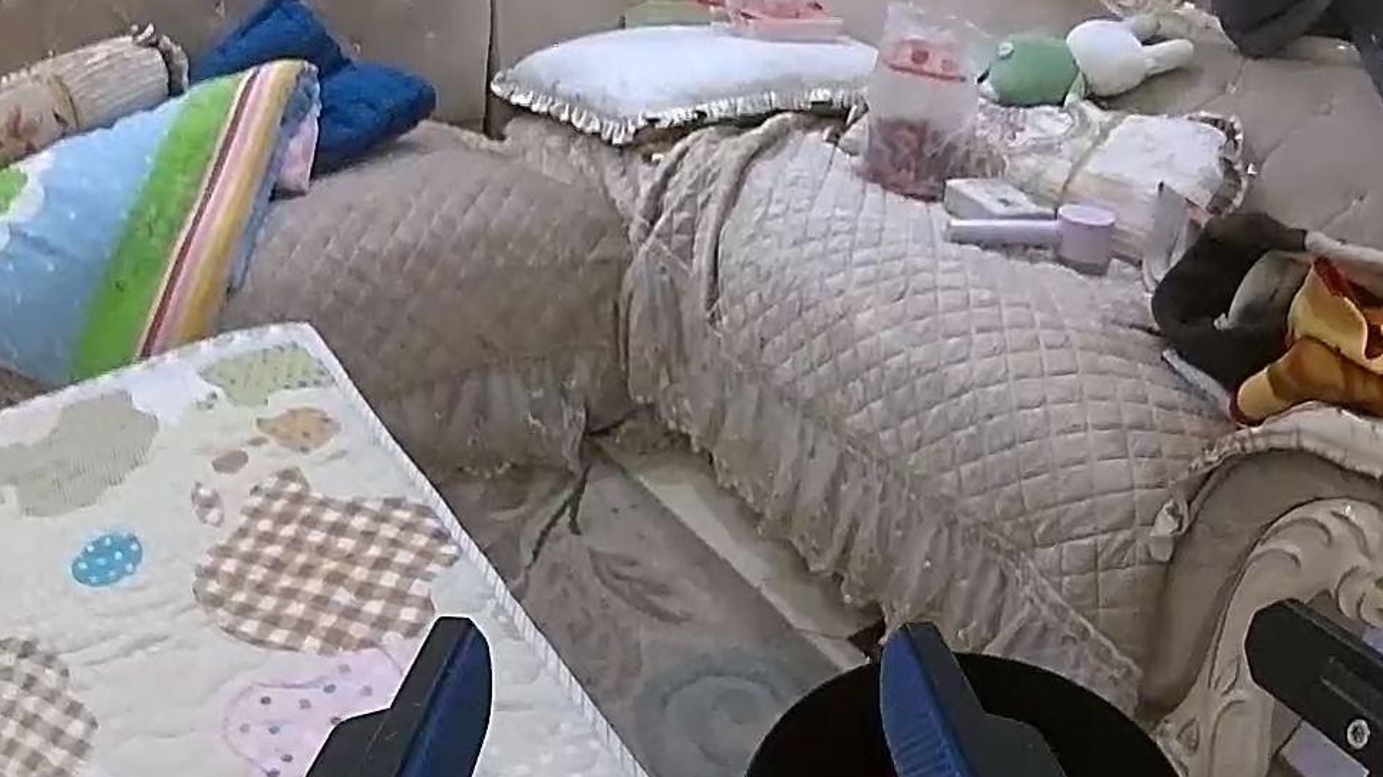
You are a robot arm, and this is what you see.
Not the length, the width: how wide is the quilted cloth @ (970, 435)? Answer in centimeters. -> 41.1 centimeters
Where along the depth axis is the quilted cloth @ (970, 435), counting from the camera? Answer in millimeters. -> 811 millimeters
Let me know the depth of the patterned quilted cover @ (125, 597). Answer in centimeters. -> 35.7 centimeters
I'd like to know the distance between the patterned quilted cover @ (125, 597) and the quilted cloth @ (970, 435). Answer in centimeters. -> 70.8 centimeters
